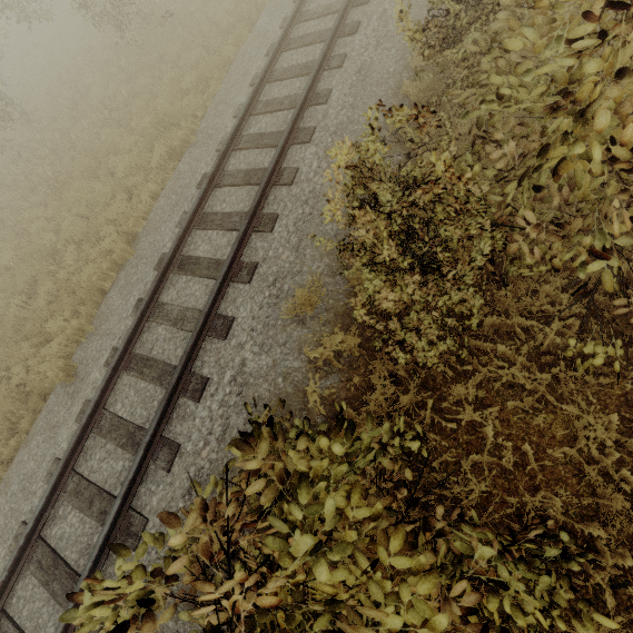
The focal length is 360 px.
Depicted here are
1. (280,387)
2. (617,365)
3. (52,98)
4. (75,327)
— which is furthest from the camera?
(52,98)

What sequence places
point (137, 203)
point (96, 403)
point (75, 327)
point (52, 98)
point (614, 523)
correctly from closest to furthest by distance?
1. point (614, 523)
2. point (96, 403)
3. point (75, 327)
4. point (137, 203)
5. point (52, 98)

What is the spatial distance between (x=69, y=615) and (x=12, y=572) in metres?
4.89

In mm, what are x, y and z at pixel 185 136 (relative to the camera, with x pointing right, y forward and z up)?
(-3303, 8974, 4538)

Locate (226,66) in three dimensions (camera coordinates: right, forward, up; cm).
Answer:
(-278, 1103, 774)

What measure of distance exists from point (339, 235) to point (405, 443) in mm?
3383

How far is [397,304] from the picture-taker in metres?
3.77

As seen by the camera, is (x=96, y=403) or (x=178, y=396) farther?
(x=96, y=403)

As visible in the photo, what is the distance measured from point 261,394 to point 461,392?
2739mm

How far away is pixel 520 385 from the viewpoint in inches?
176

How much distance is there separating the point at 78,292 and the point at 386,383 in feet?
23.9

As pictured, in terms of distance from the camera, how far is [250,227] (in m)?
6.50

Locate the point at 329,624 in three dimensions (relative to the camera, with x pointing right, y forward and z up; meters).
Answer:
(0.09, 2.41, -2.09)

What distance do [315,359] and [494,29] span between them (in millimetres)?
4155

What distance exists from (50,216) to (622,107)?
1385 centimetres

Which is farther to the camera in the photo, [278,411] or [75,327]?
[75,327]

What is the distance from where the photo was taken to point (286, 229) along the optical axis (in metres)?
6.27

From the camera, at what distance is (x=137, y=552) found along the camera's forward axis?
2.38 metres

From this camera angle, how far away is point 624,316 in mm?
4058

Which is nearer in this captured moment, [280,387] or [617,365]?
[617,365]

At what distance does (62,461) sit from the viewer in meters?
5.78

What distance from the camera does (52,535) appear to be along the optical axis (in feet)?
18.2

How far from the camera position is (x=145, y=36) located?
13700mm
